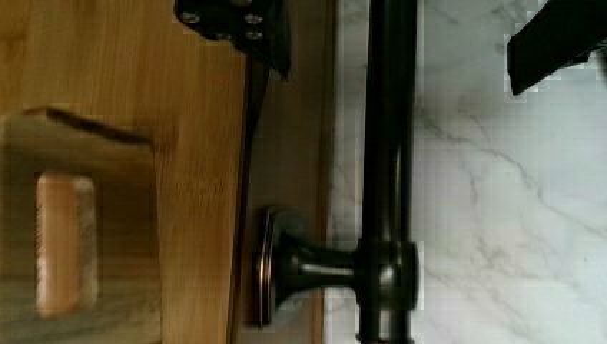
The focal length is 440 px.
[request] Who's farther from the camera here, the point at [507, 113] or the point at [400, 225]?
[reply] The point at [507, 113]
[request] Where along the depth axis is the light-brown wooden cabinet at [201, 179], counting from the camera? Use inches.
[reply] Roughly 6.5 inches
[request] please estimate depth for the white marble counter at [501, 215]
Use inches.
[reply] Roughly 9.7 inches
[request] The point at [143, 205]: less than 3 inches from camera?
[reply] Nope
